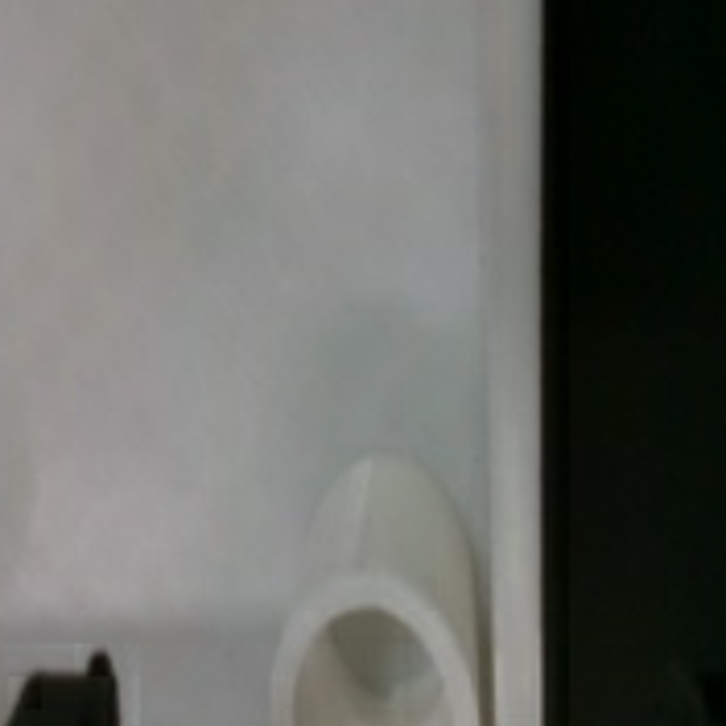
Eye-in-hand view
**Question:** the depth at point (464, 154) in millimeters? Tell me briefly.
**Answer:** The depth is 108 mm.

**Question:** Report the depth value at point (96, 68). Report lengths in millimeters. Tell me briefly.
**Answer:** The camera is 113 mm from point (96, 68).

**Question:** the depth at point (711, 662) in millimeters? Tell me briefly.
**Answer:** Roughly 123 mm from the viewpoint.

